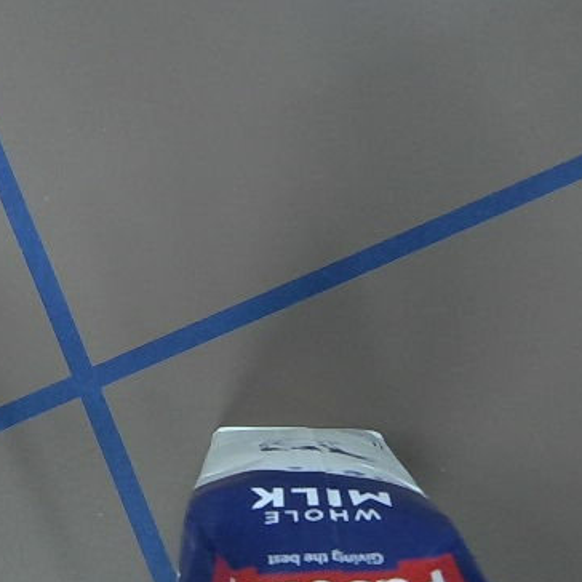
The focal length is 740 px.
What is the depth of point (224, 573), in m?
0.18
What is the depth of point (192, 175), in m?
0.34
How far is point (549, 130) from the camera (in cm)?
33.4
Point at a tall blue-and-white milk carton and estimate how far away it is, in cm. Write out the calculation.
Location: (339, 544)
Edges: (184, 526), (453, 526)
Size in the image = 453 − 184 = 269 px
Actual size ≈ 7.1 cm
Distance from the camera = focal length × actual size / size in the image = 740 × 7.1 / 269 = 19.5 cm
